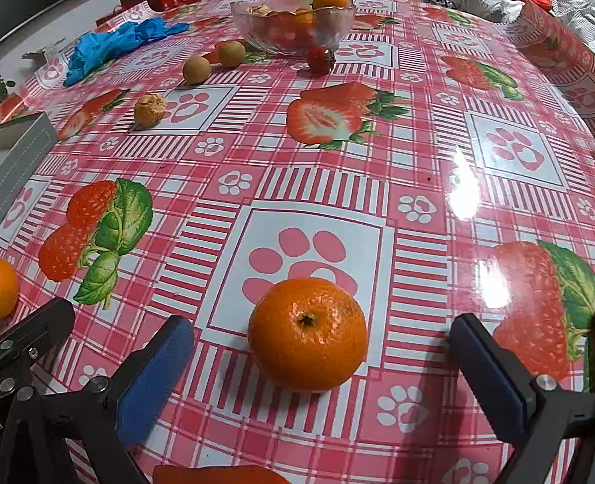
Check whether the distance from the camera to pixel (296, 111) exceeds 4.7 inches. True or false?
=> true
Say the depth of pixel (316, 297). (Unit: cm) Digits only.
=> 9.0
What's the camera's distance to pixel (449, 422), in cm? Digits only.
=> 8.9
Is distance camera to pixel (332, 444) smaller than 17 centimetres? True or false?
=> true
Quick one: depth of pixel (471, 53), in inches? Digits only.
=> 10.5
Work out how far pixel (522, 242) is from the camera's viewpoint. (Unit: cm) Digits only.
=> 12.7
